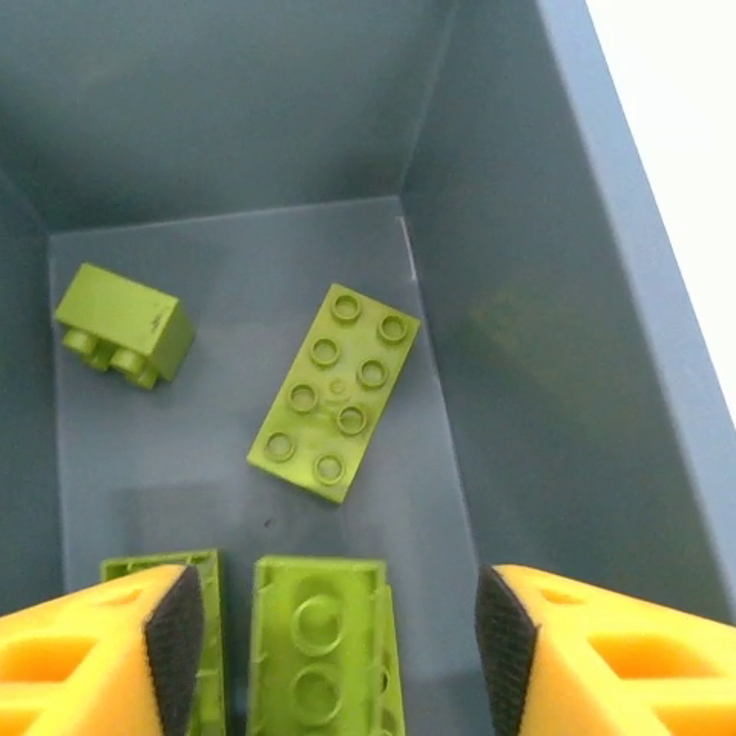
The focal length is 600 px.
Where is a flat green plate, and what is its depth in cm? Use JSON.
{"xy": [335, 391], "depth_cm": 18.6}
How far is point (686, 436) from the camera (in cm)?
9.1
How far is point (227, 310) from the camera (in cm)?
21.0
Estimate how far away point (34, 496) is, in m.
0.17
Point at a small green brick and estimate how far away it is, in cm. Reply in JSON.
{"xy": [126, 325], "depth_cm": 17.4}
